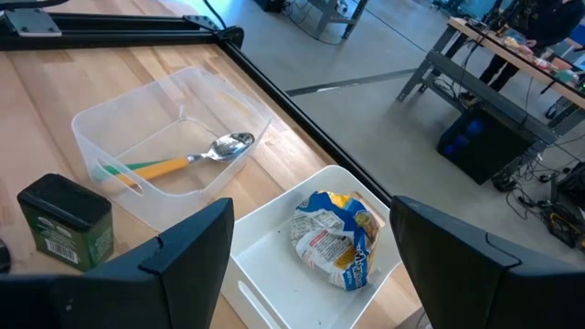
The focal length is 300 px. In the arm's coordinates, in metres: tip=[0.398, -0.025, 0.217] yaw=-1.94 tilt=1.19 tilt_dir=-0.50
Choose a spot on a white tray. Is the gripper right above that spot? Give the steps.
White tray: pixel (277, 271)
Spot straight below the gripper: below the picture
Gap right in the picture ~ 0.046 m
Gap up in the picture ~ 0.095 m
Picture right, in the arm's axes = (cos(yaw), sin(yaw)) = (cos(-1.94), sin(-1.94)) = (-0.361, -0.933)
Picture up, in the arm's axes = (-sin(yaw), cos(yaw)) = (0.933, -0.361)
Move = gap right * picture right + gap up * picture up = 0.046 * (-0.361, -0.933) + 0.095 * (0.933, -0.361) = (0.072, -0.077) m
New position = tip + move = (0.398, -0.025) + (0.072, -0.077) = (0.470, -0.102) m
Distance to move = sqrt(0.072**2 + (-0.077)**2) = 0.105 m
Lined up (within 0.02 m)? 0.105 >= 0.02, so no
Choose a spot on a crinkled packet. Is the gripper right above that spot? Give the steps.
Crinkled packet: pixel (333, 238)
Spot straight below the gripper: below the picture
Gap right in the picture ~ 0.087 m
Gap up in the picture ~ 0.105 m
Picture right, in the arm's axes = (cos(yaw), sin(yaw)) = (cos(-1.94), sin(-1.94)) = (-0.361, -0.933)
Picture up, in the arm's axes = (-sin(yaw), cos(yaw)) = (0.933, -0.361)
Move = gap right * picture right + gap up * picture up = 0.087 * (-0.361, -0.933) + 0.105 * (0.933, -0.361) = (0.067, -0.119) m
New position = tip + move = (0.398, -0.025) + (0.067, -0.119) = (0.465, -0.144) m
Distance to move = sqrt(0.067**2 + (-0.119)**2) = 0.137 m
Lined up (within 0.02 m)? 0.137 >= 0.02, so no
